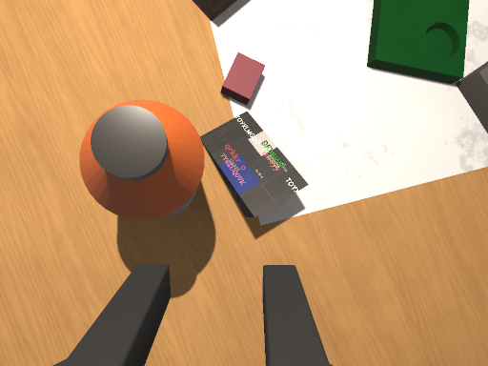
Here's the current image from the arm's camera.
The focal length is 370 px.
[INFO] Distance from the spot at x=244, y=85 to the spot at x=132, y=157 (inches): 7.1 inches
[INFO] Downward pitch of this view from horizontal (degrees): 80 degrees
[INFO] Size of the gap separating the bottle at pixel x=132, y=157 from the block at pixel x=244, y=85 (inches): 2.3 inches
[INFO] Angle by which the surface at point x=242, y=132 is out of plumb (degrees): 61 degrees
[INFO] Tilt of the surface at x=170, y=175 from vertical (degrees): 32 degrees
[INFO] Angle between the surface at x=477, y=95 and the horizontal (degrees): 90 degrees
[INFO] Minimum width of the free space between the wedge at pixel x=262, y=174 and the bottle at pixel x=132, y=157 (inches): 0.5 inches
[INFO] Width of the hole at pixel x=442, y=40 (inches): 1.4 inches
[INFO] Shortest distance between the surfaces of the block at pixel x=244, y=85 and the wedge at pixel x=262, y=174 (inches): 0.2 inches
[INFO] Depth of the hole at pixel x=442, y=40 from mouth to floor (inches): 0.4 inches
